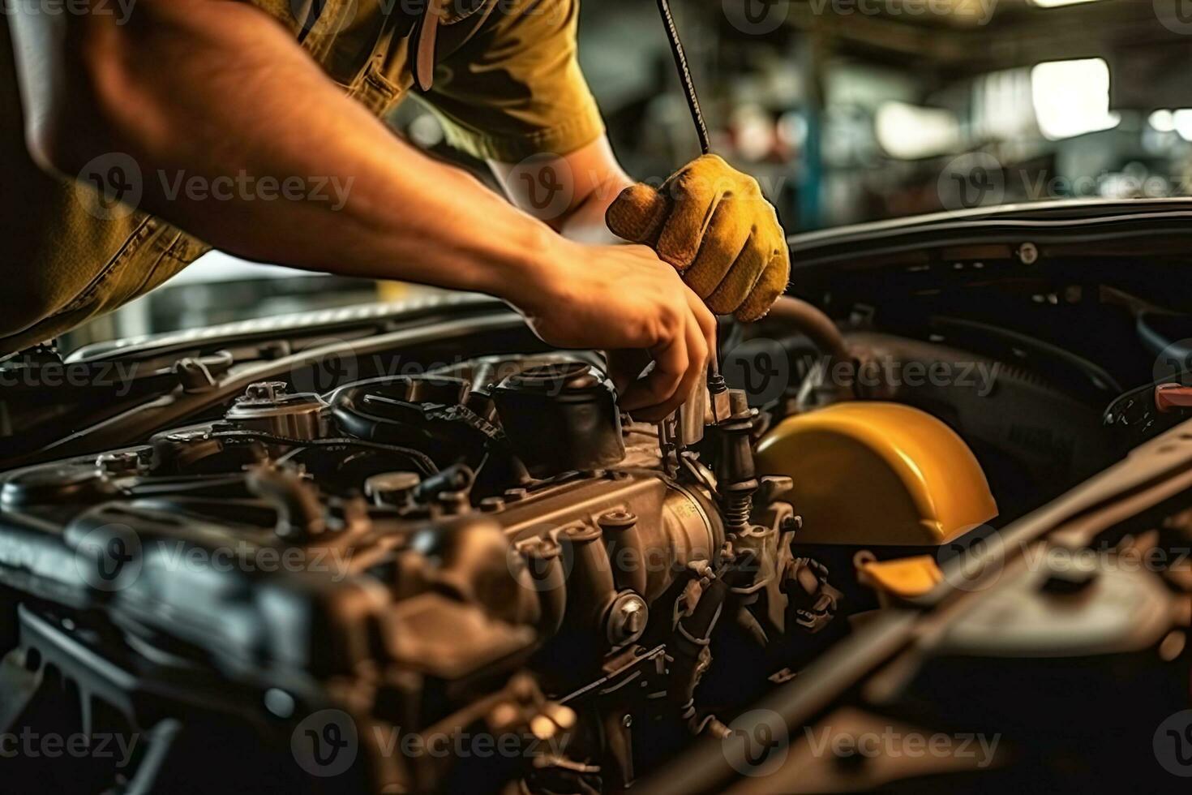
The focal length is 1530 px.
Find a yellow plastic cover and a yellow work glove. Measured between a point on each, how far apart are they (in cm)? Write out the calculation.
Yellow plastic cover: pixel (876, 475), depth ≈ 104.8 cm
Yellow work glove: pixel (709, 234), depth ≈ 98.4 cm
Gap across the image ≈ 19.8 cm
Depth gap = 104.8 − 98.4 = 6.4 cm
Distance = √(gap across the image² + depth gap²) = √(19.8² + 6.4²) = 20.8 cm
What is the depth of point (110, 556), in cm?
79.3
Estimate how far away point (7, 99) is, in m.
1.066
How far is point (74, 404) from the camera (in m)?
1.237
